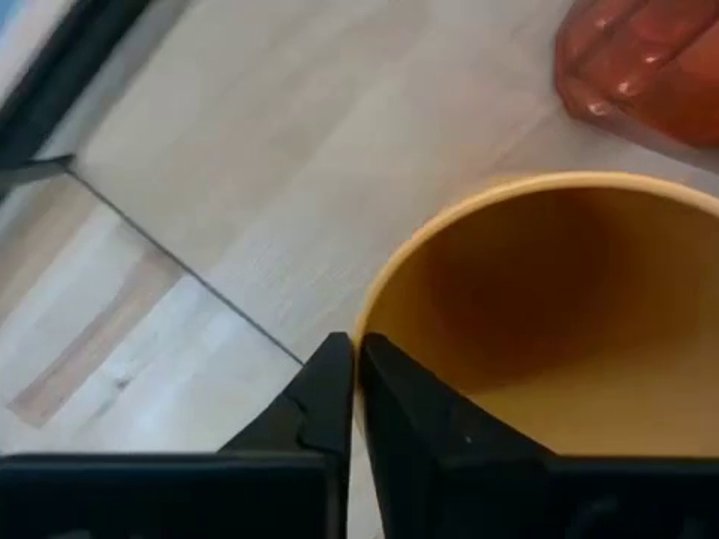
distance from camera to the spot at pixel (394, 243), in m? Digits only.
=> 0.211
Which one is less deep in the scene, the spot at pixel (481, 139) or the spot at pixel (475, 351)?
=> spot at pixel (475, 351)
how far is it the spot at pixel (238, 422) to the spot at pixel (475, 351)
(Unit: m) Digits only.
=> 0.186
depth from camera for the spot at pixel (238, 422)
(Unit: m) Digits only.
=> 0.287
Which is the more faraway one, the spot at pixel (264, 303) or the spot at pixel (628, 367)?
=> spot at pixel (264, 303)
